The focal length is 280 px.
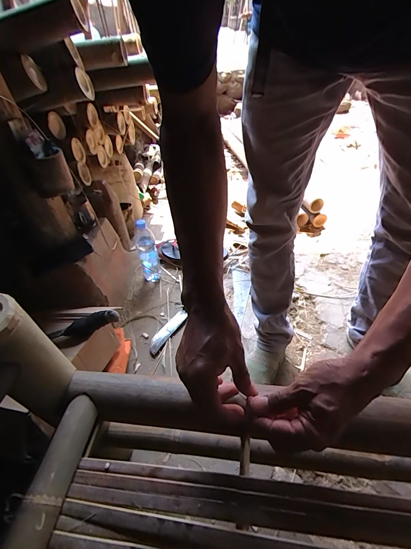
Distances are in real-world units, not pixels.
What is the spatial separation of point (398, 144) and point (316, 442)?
18.41 inches

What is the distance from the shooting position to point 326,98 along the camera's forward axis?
1.442 feet

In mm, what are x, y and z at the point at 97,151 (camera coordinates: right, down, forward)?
(-367, -417, 945)

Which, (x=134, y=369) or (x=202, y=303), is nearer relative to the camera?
(x=202, y=303)

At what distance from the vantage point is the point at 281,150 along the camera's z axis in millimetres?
491

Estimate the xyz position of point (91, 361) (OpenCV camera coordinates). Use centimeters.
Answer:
(-26.3, 20.0, 63.8)

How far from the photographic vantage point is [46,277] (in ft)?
2.463

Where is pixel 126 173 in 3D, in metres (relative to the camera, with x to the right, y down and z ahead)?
(-0.335, -0.431, 1.182)

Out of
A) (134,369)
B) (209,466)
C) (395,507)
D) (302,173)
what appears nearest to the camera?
(395,507)

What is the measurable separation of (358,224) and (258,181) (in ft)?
5.508

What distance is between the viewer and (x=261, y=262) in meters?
0.629

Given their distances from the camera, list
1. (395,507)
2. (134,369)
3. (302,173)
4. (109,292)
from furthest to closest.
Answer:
1. (109,292)
2. (134,369)
3. (302,173)
4. (395,507)

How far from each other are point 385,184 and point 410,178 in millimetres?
55

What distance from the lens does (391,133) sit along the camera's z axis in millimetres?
458

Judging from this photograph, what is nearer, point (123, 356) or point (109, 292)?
point (123, 356)

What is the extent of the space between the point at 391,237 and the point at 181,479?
558 mm

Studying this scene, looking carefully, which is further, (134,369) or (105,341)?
(134,369)

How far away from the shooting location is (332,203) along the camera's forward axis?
1.955 metres

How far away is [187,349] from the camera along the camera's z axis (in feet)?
1.035

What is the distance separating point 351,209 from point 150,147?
4.880 feet

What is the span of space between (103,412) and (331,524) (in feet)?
0.970

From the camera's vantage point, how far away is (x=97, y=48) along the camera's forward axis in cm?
83.4

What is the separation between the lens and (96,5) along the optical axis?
158.5 centimetres
